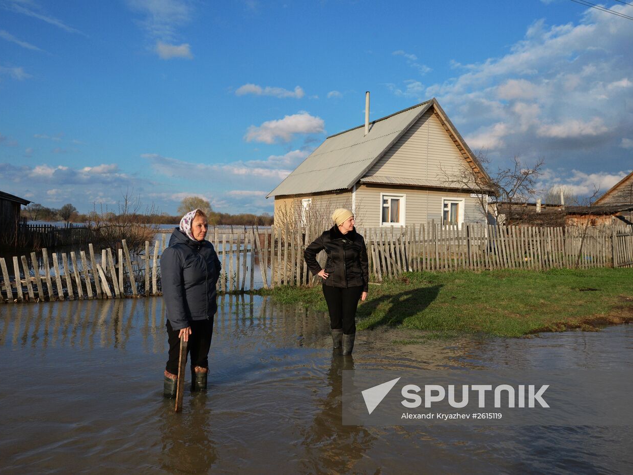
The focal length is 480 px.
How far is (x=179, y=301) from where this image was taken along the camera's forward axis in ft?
14.3

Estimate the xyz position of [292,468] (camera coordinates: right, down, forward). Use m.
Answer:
(-0.17, 1.64, 3.38)

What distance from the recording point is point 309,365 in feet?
19.0

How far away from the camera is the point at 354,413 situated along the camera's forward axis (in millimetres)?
4375

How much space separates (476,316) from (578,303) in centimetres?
277

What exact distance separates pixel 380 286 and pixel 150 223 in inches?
479

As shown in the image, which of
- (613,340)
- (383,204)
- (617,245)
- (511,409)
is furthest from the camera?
(383,204)

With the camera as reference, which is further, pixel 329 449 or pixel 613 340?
pixel 613 340

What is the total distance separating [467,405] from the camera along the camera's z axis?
15.0 ft

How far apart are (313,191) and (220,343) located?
51.2 ft

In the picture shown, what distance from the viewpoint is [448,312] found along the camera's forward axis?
340 inches

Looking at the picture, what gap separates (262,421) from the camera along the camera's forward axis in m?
4.19

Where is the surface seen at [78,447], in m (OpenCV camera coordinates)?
(-1.82, 1.60, 3.65)

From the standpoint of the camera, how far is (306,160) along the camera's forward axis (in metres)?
28.9

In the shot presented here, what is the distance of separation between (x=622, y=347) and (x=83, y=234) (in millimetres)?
30791

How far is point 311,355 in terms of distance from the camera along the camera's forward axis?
20.5 feet

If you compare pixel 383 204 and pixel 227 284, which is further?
pixel 383 204

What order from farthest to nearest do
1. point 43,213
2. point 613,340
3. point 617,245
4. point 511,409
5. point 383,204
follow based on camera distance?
point 43,213 > point 383,204 > point 617,245 > point 613,340 > point 511,409

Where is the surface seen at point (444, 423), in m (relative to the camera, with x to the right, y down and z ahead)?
(1.12, 1.64, 4.19)

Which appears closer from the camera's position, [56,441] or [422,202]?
[56,441]

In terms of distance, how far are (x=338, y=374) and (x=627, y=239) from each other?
53.9 feet

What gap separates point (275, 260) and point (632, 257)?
13.9 meters

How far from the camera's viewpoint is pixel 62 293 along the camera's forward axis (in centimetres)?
991
